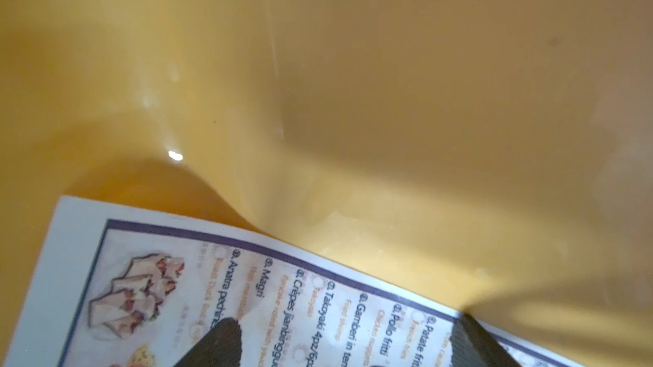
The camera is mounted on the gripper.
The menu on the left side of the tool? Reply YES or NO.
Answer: YES.
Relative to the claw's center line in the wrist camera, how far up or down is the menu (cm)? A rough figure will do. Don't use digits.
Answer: Two centimetres up.
